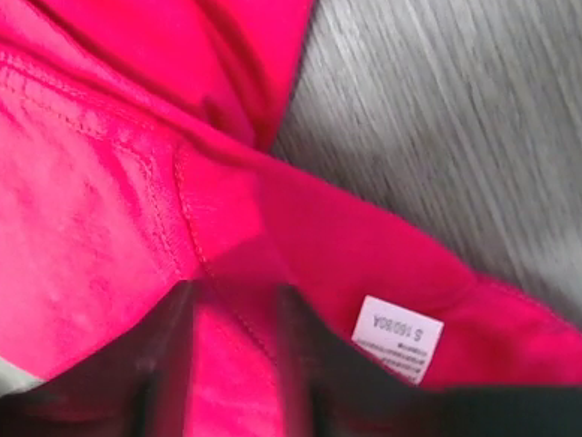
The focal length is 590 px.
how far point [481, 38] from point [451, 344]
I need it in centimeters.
approx 8.5 centimeters
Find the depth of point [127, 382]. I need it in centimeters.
Its depth is about 8.1 centimeters.
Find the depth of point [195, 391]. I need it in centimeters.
About 17.4 centimeters from the camera.
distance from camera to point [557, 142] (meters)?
Approximately 0.161 meters.
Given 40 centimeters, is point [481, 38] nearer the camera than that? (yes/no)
Yes.
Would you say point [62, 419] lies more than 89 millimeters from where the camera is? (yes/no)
No.
